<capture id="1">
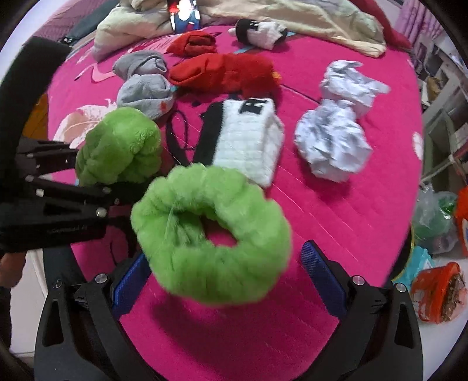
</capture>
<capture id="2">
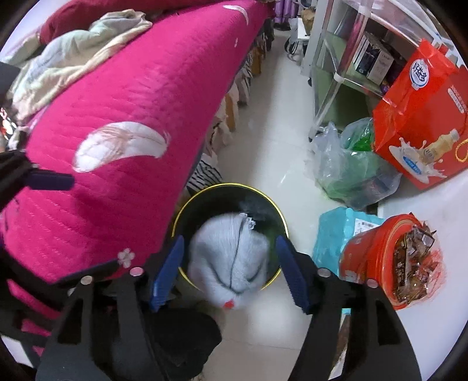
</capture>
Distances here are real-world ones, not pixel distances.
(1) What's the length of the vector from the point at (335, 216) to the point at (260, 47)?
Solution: 85.0 cm
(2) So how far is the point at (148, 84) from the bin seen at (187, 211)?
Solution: 26.8 cm
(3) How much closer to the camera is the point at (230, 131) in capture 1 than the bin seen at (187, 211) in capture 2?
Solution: 26.4 cm
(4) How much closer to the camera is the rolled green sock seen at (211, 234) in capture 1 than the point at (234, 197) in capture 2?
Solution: 32.8 cm
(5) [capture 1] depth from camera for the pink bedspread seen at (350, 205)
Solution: 13.3 cm
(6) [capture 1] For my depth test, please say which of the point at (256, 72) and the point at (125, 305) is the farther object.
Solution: the point at (256, 72)
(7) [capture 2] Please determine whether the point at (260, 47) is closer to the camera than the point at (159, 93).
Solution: no
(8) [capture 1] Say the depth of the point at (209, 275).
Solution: 7.8 cm
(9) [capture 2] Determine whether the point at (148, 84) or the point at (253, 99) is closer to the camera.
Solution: the point at (148, 84)
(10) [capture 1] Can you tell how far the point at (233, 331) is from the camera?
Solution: 11.1 cm
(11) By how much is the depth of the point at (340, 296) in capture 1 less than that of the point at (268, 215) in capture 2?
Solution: 37.2 cm
